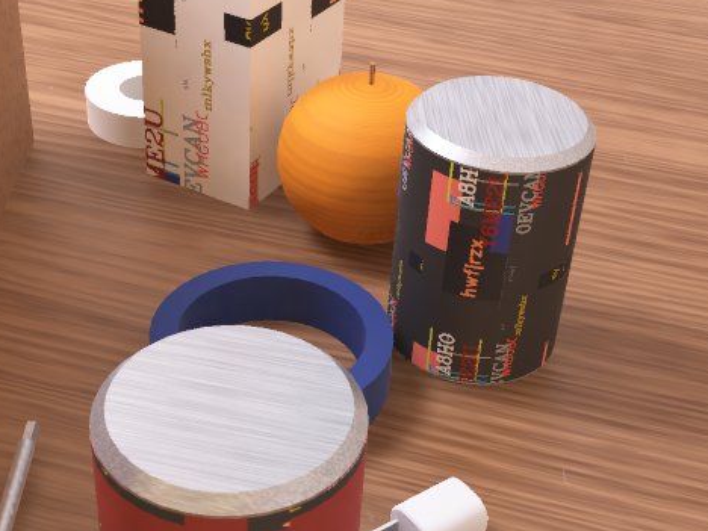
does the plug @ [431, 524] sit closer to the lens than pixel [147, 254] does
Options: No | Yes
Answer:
Yes
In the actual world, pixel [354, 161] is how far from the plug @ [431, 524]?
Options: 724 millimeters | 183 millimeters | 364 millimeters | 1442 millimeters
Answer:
183 millimeters
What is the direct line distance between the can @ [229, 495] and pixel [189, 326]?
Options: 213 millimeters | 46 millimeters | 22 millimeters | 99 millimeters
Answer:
213 millimeters
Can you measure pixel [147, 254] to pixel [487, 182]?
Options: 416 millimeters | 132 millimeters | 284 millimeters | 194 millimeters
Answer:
194 millimeters
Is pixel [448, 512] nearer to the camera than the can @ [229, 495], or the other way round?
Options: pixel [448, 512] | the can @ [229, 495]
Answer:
the can @ [229, 495]
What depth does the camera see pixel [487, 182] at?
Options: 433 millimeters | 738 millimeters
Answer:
433 millimeters
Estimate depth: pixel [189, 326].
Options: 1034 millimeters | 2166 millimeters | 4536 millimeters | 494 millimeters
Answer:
494 millimeters
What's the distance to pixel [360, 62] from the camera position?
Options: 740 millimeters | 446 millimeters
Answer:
740 millimeters
